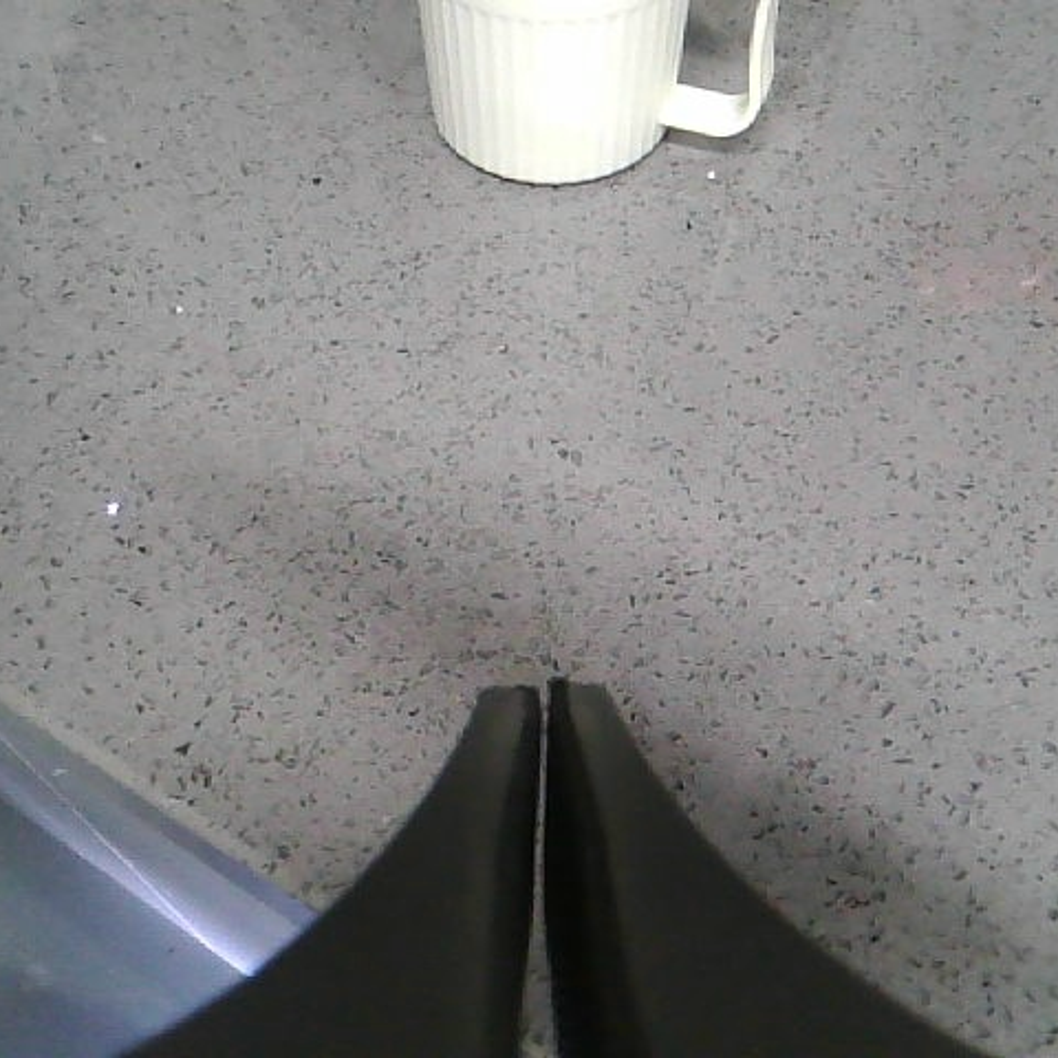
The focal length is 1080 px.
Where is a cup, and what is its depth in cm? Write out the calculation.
Location: (552, 91)
Edges: (430, 92), (765, 92)
Apparent size = 765 − 430 = 335 px
Actual size ≈ 9.8 cm
Depth = focal length × actual size / apparent size = 1080 × 9.8 / 335 = 31.6 cm
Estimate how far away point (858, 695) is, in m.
0.227
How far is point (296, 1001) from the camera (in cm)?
6.1
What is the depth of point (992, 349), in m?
0.288
